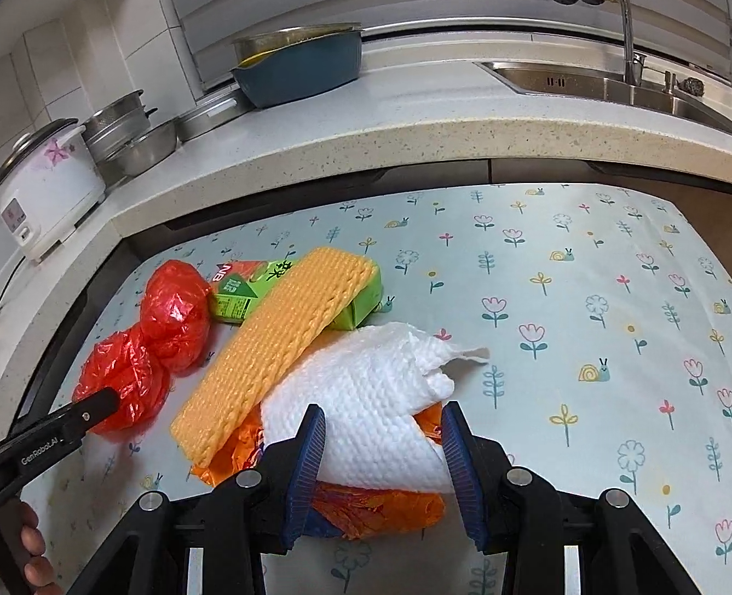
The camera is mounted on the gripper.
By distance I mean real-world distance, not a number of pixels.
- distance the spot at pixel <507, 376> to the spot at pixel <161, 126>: 30.5 in
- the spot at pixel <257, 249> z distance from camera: 12.6 in
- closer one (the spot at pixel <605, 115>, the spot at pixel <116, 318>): the spot at pixel <605, 115>
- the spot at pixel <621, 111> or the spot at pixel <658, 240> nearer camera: the spot at pixel <658, 240>
